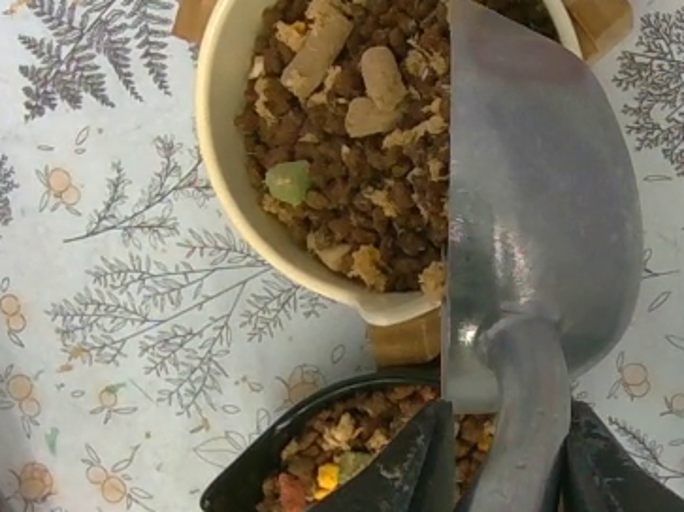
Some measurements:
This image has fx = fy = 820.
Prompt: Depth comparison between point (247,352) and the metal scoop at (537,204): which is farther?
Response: point (247,352)

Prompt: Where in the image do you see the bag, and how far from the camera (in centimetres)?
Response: not in frame

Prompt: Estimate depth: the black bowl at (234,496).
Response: approx. 28 centimeters

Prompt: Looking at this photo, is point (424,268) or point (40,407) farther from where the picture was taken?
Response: point (40,407)

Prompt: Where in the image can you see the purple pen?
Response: no purple pen in this image

